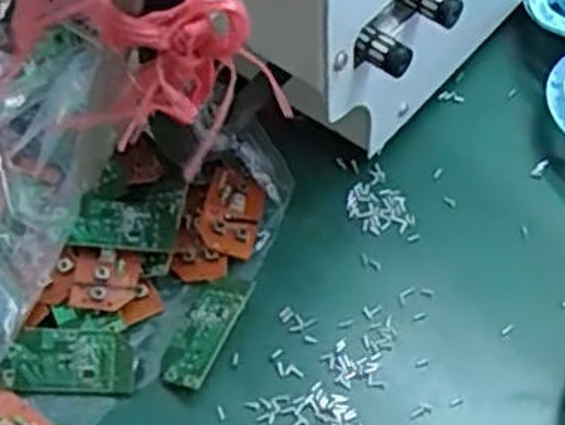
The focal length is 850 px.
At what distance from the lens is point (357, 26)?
0.371 metres

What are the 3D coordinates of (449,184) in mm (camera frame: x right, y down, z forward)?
(93, -16, 471)

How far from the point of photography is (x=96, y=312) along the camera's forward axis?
41.9 centimetres

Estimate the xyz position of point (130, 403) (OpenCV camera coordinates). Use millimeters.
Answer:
(-71, 90, 405)

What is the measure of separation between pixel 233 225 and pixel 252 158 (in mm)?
39

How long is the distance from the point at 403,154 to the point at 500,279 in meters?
0.094

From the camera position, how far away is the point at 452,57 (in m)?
0.483

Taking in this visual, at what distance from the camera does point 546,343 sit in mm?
410

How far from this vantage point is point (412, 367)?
1.337 feet

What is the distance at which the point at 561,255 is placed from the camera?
0.440 meters

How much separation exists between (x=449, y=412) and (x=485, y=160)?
0.514 ft

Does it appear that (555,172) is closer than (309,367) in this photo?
No

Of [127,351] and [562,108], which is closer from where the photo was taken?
[127,351]

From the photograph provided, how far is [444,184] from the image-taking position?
0.471 meters

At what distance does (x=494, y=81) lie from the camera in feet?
1.691

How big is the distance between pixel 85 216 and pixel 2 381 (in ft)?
0.286

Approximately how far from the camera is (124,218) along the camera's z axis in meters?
0.440

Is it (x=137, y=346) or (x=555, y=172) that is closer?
(x=137, y=346)

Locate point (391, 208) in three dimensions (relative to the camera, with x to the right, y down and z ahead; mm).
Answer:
(59, -2, 461)

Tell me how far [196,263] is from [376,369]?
108mm

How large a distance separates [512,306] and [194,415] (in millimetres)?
167
